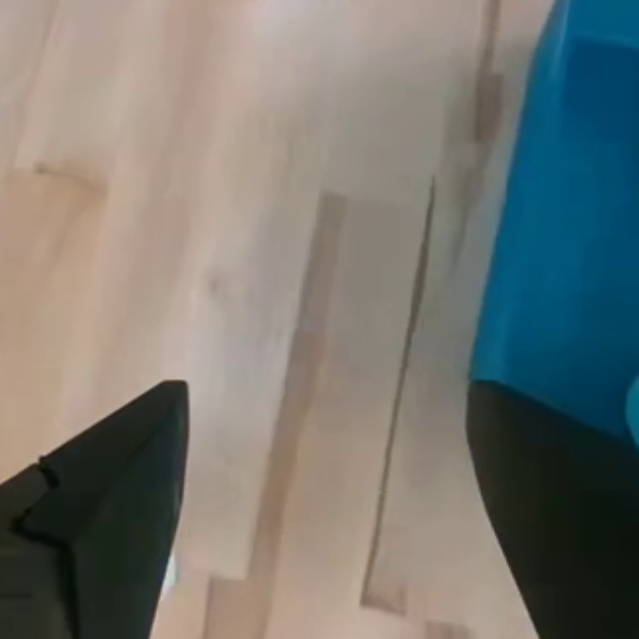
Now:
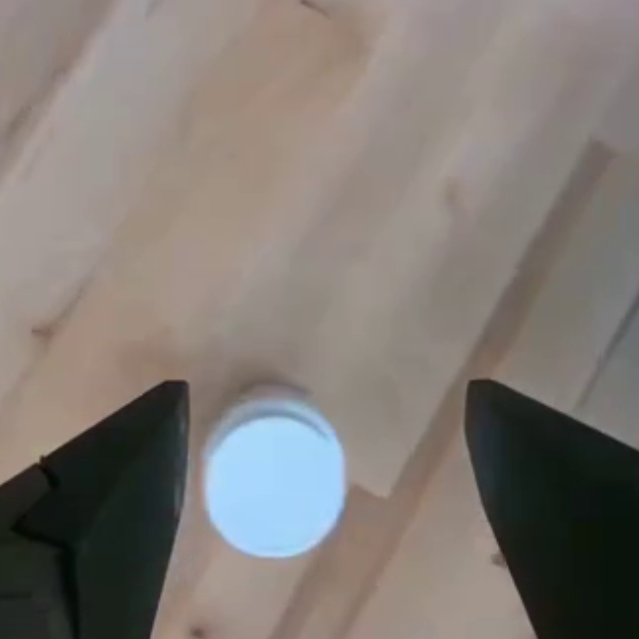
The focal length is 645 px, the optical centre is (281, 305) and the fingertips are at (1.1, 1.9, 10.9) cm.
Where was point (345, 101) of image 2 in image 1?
[97, 241]
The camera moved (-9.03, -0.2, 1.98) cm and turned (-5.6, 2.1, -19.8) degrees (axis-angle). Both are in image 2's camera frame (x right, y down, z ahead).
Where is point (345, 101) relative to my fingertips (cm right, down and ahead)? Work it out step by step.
In image 1: (97, 241)
Lens distortion: small
Corrected for the turn = (97, 241) rotated by (5.6, -2.1, 19.8) degrees = (112, 112)
Parallax in x = 112 - 345 = -233 px
Pixels from centre = 112 - 281 = -169 px
Depth = (focal length * move right - pixels from centre * move ahead) / parallax = (645 * (-9.03) - (-169) * 1.98) / (-233) = (-5824.35 - (-334.62)) / (-233) = -5489.73 / (-233) = 23.6 cm
Right of the camera = (x - centre x) * depth / focal length = (345 - 281) * 23.6 / 645 = 2.3 cm
Down from the camera = (y - centre y) * depth / focal length = (101 - 305) * 23.6 / 645 = -7.5 cm
Offset = (right, down, depth) - fingertips = (2.3, -7.5, 23.6) - (1.1, 1.9, 10.9) = (1.2, -9.4, 12.7) cm
Is that point where the fingertips would close? no
